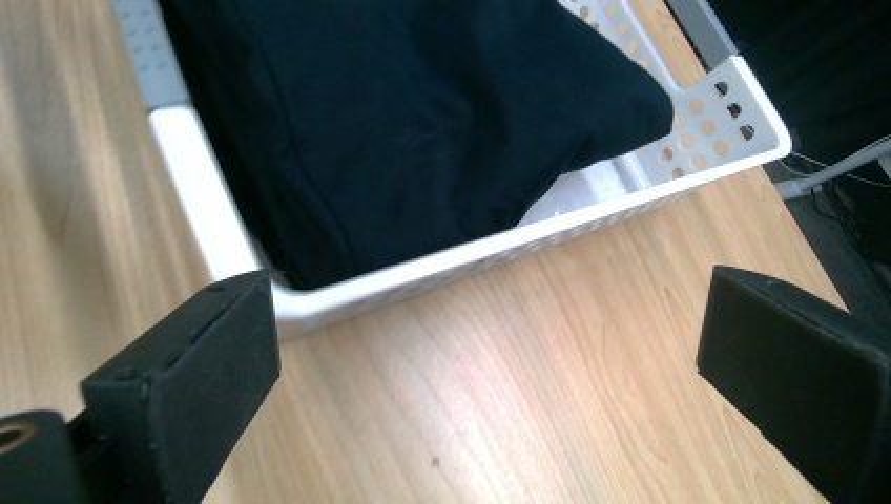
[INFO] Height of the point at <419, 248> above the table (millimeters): 50
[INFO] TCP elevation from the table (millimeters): 106
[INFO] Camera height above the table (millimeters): 201
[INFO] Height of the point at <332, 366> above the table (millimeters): 0
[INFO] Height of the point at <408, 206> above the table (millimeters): 50
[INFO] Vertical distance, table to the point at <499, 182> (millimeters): 52
